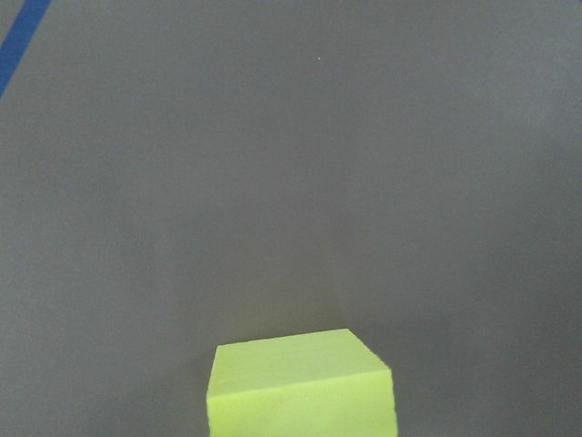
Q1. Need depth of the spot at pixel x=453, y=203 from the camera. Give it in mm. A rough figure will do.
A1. 212 millimetres

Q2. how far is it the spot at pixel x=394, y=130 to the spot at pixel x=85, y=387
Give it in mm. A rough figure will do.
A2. 190 millimetres

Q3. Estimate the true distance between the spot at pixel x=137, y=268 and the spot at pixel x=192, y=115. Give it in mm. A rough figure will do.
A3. 76 millimetres

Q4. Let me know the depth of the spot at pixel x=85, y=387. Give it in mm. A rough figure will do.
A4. 192 millimetres

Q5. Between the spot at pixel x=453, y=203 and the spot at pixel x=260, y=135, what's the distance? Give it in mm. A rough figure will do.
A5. 102 millimetres

